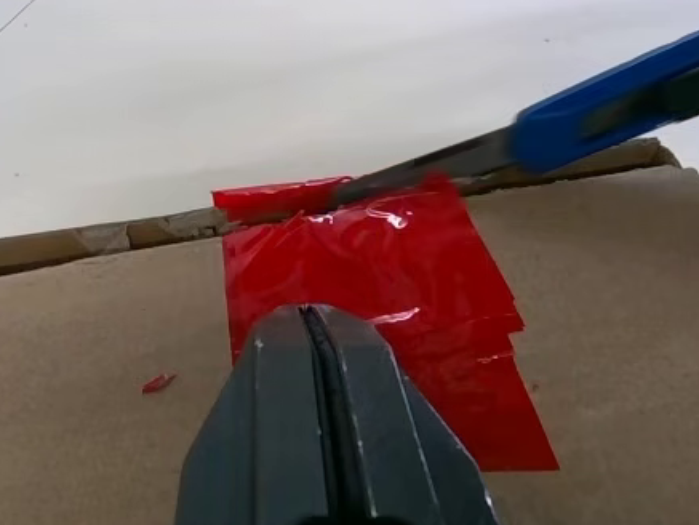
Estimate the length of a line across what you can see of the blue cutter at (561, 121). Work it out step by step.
True size ≈ 1.3 cm
Edges: (550, 96), (577, 159)
Size in pixels = sqrt((577 - 550)^2 + (159 - 96)^2) = 69 px
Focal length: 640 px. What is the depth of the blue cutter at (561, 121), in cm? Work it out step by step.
Distance from the camera = focal length * true size / size in pixels = 640 * 1.3 / 69 = 12.1 cm
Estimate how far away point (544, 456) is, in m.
0.091
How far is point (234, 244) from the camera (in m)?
0.122
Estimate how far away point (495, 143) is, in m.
0.123
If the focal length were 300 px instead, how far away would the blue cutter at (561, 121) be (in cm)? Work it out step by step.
Distance from the camera = focal length * true size / size in pixels = 300 * 1.3 / 69 = 5.7 cm
